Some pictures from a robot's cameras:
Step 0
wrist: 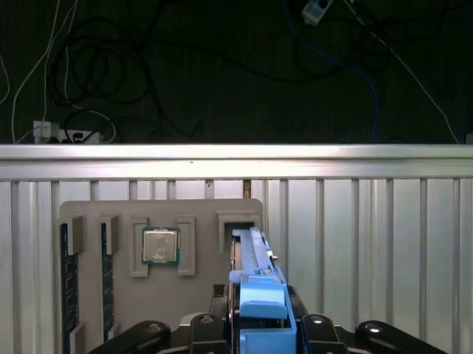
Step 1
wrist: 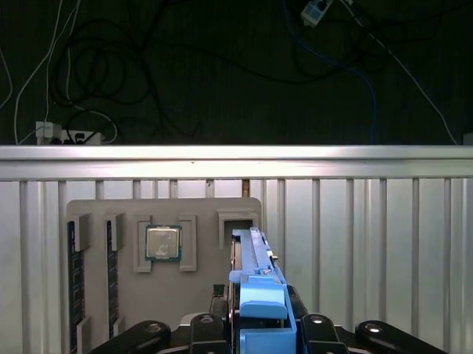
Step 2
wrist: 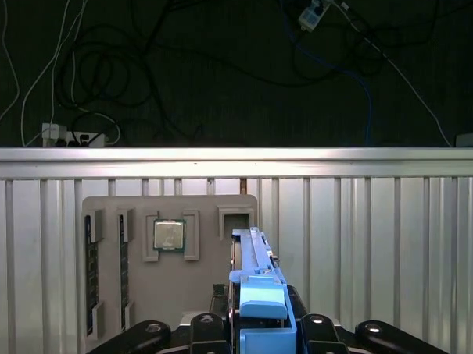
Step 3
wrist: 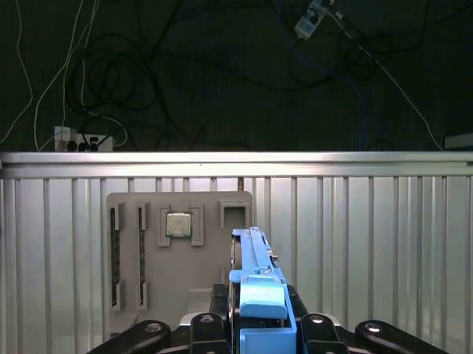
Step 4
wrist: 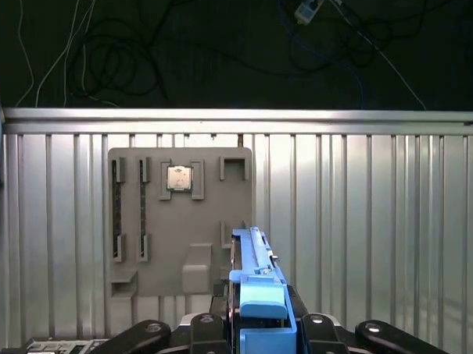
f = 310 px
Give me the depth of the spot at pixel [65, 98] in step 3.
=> 1272 millimeters
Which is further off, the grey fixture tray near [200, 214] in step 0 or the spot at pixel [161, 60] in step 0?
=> the spot at pixel [161, 60] in step 0
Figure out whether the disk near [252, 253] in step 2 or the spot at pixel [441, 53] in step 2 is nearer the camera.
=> the disk near [252, 253] in step 2
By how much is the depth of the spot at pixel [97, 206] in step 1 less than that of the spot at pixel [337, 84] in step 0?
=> 870 millimeters
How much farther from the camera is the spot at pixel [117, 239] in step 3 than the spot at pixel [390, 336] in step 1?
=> 326 millimeters
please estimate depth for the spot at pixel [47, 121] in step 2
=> 1193 millimeters
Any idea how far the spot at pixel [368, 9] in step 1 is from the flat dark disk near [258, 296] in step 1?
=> 1389 millimeters
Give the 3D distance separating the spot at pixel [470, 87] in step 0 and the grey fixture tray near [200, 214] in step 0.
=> 1393 millimeters
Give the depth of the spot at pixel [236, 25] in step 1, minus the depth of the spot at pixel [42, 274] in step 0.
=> 867 millimeters
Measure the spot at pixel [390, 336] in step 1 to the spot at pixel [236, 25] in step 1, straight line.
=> 1258 millimeters
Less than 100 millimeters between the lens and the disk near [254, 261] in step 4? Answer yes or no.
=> no
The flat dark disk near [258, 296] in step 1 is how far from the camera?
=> 124 millimeters
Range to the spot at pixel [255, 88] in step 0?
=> 1179 millimeters
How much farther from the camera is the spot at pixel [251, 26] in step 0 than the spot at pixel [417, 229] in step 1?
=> 817 millimeters
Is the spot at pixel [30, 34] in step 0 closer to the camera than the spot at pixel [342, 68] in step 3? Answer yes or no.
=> yes
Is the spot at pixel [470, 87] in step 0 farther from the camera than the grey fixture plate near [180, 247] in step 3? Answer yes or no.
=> yes
